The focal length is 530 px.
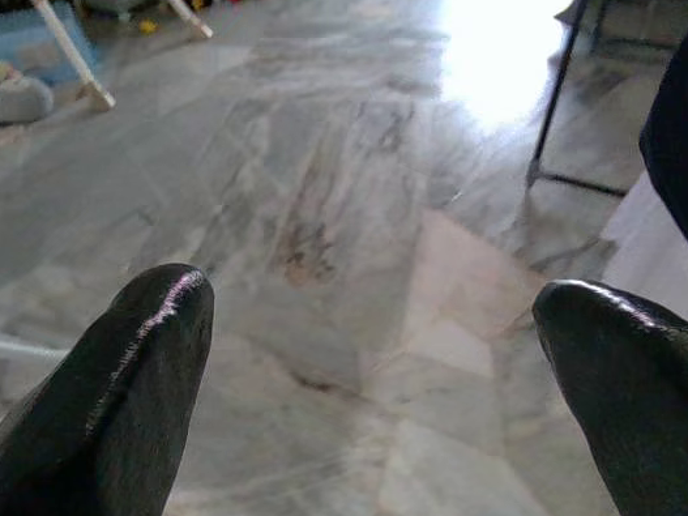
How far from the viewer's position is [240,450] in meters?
0.865

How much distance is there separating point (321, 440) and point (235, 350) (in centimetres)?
24.2

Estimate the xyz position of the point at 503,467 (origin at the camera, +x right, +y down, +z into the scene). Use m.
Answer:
(0.251, 0.329, 0.826)

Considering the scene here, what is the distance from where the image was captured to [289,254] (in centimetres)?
115.8

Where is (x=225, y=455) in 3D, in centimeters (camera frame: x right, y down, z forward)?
(-19.2, 32.0, 86.2)

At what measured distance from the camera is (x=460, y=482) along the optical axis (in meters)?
0.814

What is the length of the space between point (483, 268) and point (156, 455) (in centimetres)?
107.5

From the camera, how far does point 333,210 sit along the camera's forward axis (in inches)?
49.07

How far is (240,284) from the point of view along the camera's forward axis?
3.624ft

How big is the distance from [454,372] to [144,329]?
91.3cm

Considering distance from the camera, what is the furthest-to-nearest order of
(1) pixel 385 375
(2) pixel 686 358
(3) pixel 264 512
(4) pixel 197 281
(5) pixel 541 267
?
(5) pixel 541 267 → (1) pixel 385 375 → (3) pixel 264 512 → (4) pixel 197 281 → (2) pixel 686 358

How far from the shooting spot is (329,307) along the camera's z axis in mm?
1047

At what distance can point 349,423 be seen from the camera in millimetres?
885

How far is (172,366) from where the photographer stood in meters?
0.078

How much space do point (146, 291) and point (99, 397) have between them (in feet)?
0.089

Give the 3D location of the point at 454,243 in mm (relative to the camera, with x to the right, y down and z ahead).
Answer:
(242, -31, 1152)

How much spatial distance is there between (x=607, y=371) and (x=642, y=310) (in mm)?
11

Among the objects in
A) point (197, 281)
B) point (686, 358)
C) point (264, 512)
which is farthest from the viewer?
point (264, 512)

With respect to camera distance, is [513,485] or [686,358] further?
[513,485]

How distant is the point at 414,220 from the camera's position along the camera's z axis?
1211 millimetres

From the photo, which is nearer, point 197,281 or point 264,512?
point 197,281

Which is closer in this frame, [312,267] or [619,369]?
[619,369]

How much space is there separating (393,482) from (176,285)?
32.10 inches
